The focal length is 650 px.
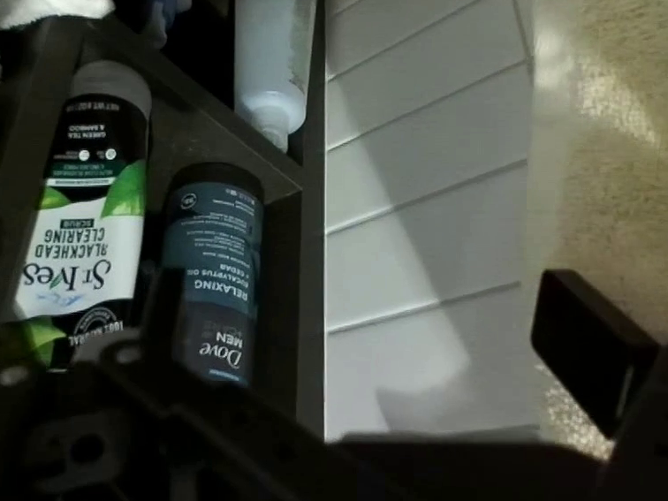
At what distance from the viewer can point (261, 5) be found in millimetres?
478

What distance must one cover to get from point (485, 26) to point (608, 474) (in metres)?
0.40

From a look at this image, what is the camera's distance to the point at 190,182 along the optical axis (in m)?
0.41

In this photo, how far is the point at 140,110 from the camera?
333 mm

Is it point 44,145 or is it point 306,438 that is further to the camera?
point 44,145

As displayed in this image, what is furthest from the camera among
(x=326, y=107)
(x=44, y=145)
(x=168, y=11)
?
(x=326, y=107)

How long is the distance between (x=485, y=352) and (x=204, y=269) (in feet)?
0.52

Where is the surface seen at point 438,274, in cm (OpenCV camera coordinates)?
(5.8, 1.3, 37.8)

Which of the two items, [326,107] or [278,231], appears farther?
[326,107]

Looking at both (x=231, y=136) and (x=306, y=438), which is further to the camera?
(x=231, y=136)

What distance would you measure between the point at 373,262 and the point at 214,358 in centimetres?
11.8

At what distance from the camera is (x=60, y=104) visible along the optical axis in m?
0.29

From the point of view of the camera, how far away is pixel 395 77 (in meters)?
0.47

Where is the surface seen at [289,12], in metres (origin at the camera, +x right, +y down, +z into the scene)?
(-0.033, -0.176, 0.473)

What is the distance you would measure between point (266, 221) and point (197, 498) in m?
0.36

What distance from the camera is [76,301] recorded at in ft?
0.94

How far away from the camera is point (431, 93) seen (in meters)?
0.44

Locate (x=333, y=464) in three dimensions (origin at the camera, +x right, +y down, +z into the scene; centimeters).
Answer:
(0.0, 2.7, 8.3)

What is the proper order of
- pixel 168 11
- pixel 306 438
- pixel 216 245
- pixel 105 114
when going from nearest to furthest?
pixel 306 438, pixel 105 114, pixel 216 245, pixel 168 11

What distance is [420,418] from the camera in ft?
1.14

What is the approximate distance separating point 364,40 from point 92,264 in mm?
308

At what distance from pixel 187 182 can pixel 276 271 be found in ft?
0.27

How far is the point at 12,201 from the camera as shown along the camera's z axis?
25.3cm
